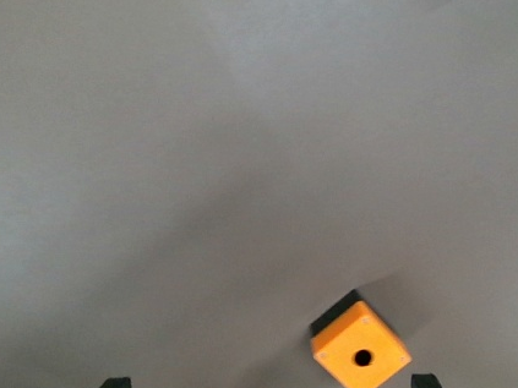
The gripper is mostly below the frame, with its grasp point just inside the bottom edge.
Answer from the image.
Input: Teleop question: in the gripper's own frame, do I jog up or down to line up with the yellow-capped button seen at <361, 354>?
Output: down
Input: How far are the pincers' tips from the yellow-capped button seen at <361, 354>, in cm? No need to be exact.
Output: 37 centimetres
